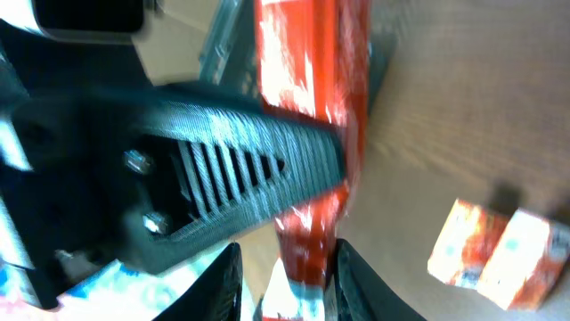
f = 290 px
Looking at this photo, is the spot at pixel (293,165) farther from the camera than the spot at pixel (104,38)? No
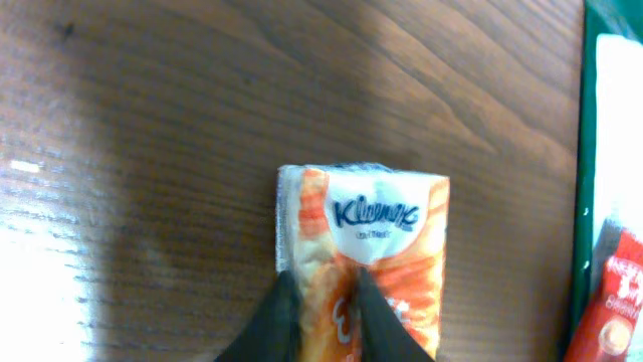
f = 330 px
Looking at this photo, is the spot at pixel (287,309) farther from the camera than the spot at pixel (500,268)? No
